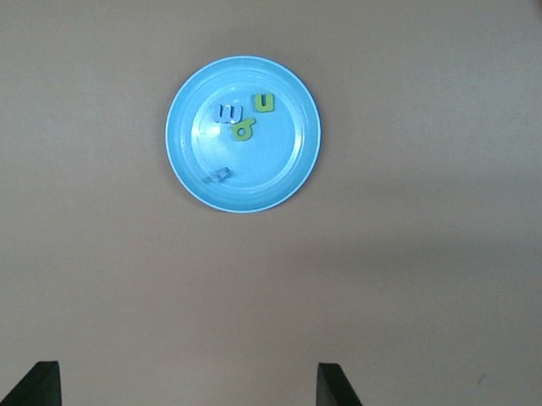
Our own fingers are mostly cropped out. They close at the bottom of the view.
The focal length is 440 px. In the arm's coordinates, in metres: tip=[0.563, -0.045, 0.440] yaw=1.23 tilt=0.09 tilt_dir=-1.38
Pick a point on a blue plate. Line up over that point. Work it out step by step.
Blue plate: pixel (286, 168)
Going straight down, the gripper lands at: (233, 225)
Offset right in the image ≈ 0.073 m
Offset up in the image ≈ 0.077 m
Image right, in the arm's axes = (cos(yaw), sin(yaw)) = (cos(1.23), sin(1.23)) = (0.334, 0.942)
Image up, in the arm's axes = (-sin(yaw), cos(yaw)) = (-0.942, 0.334)
Move = offset right · image right + offset up · image up = 0.073 · (0.334, 0.942) + 0.077 · (-0.942, 0.334) = (-0.048, 0.094) m
Target = tip + move = (0.563, -0.045) + (-0.048, 0.094) = (0.515, 0.049) m
Distance to move = √((-0.048)² + 0.094²) = 0.106 m
Lined up already (within 0.02 m)? 0.106 ≥ 0.02, so no
